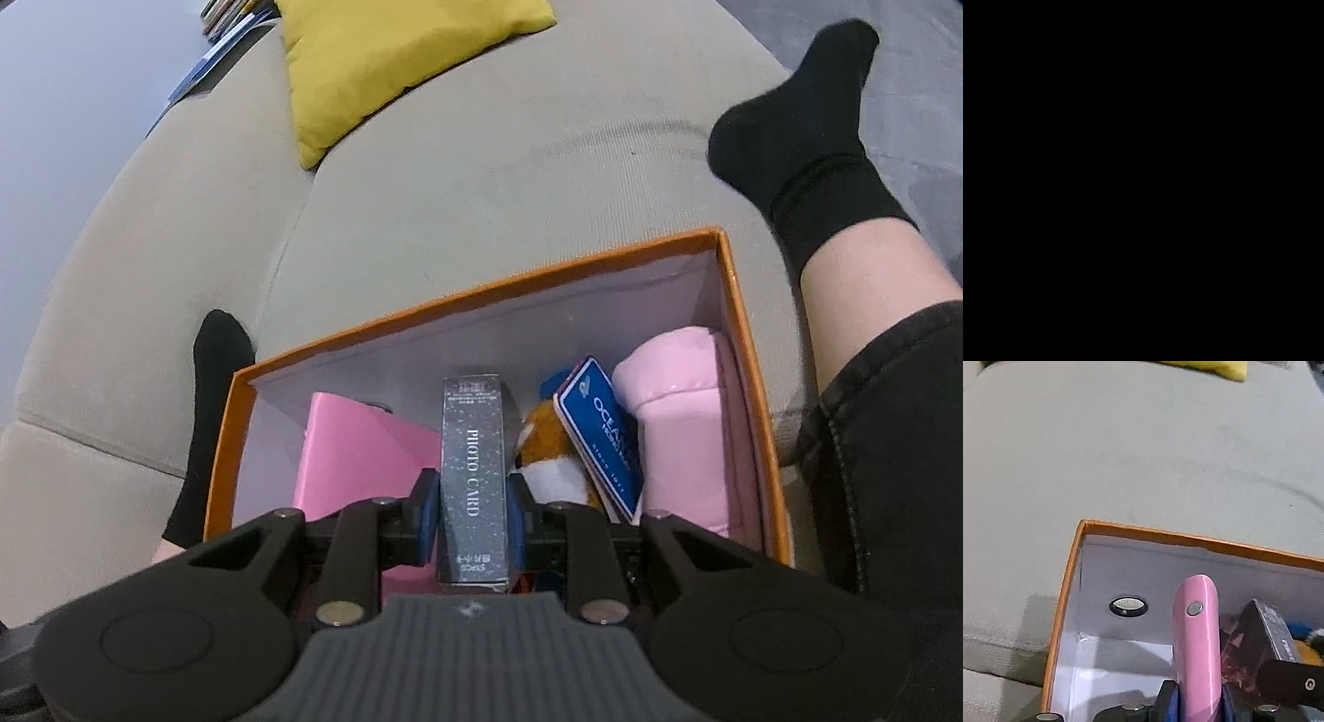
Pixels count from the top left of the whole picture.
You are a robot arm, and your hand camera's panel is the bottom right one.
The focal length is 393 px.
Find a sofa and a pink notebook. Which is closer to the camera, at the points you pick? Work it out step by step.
Sofa: pixel (1122, 456), depth ≈ 38.2 cm
Pink notebook: pixel (1197, 666), depth ≈ 13.4 cm
Compare the depths: 13.4 < 38.2
Closer to the camera: pink notebook
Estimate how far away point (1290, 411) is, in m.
0.55
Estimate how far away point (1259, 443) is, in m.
0.46
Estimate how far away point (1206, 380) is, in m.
0.52
